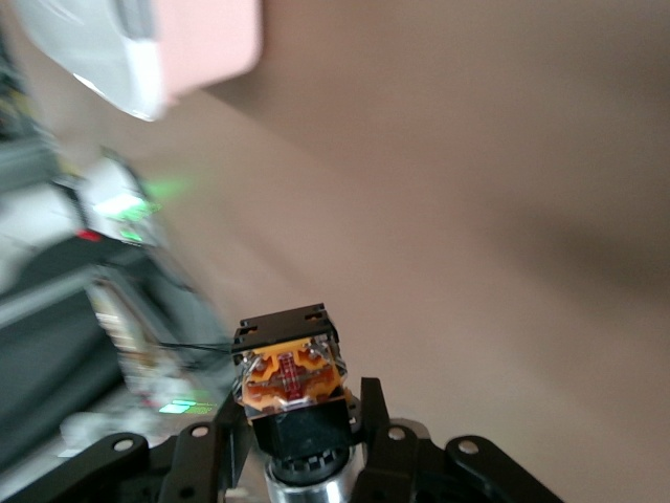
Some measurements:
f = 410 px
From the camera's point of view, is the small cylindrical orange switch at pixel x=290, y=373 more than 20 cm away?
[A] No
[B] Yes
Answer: [A]
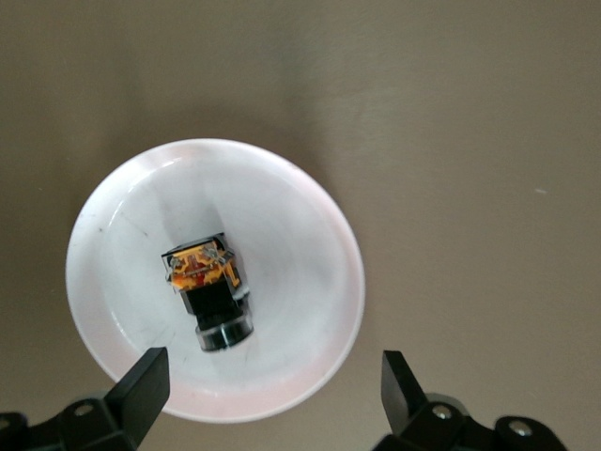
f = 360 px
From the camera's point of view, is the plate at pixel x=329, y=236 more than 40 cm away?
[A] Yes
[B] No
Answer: [B]
